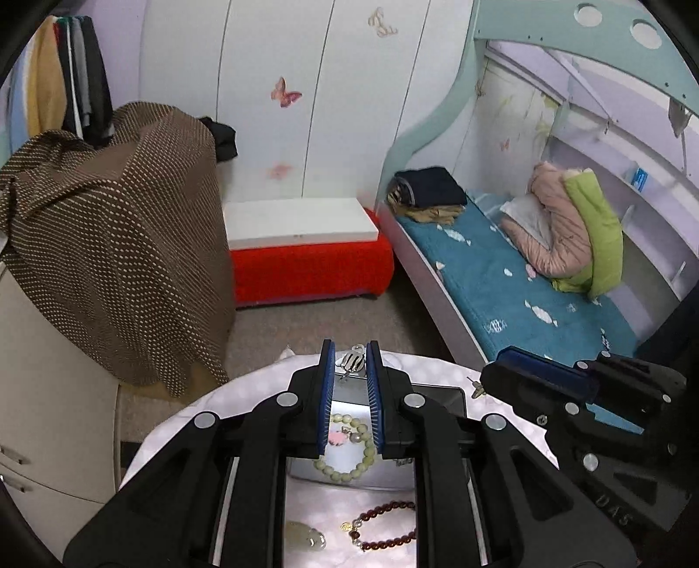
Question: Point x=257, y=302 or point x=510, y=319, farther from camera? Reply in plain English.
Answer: Between point x=257, y=302 and point x=510, y=319, the more distant from the lens is point x=257, y=302.

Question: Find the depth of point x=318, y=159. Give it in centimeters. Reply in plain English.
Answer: Seen from the camera, point x=318, y=159 lies at a depth of 109.5 cm.

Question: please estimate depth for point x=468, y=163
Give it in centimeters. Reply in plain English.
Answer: In camera coordinates, point x=468, y=163 has a depth of 127.7 cm.

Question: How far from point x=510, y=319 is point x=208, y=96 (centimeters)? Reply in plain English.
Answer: The estimated distance from point x=510, y=319 to point x=208, y=96 is 137.5 cm.

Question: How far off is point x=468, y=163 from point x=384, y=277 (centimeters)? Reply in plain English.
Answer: A straight line from point x=384, y=277 to point x=468, y=163 would be 80.3 cm long.

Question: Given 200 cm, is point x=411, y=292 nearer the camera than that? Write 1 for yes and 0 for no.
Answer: 1

